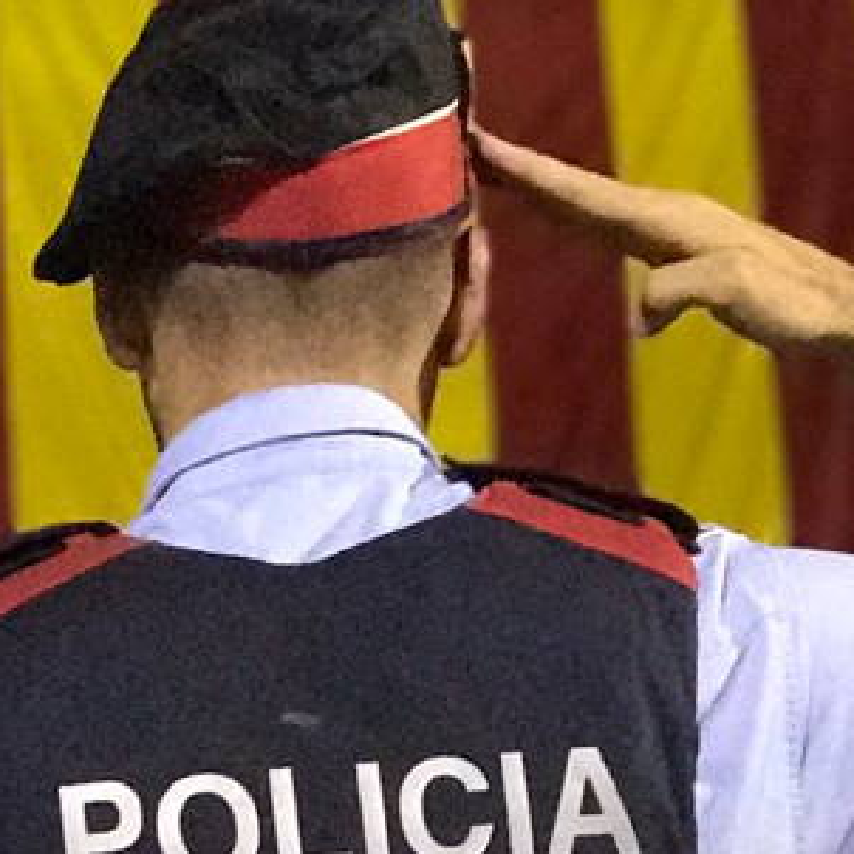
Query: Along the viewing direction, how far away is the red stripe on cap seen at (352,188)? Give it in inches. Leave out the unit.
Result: 55.9
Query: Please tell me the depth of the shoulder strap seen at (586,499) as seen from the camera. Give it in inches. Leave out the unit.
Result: 55.2
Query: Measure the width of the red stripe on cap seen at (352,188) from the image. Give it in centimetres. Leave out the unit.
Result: 4.0
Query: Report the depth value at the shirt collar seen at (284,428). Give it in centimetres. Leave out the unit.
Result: 142.0
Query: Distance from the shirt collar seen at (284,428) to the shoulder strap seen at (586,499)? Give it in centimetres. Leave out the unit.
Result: 14.1
